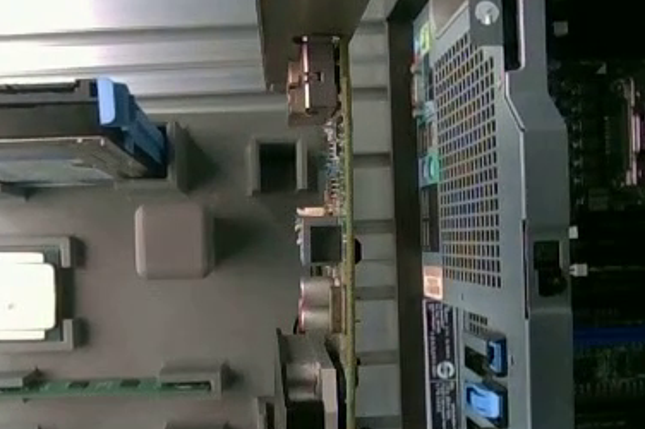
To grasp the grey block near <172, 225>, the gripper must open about three centimetres.
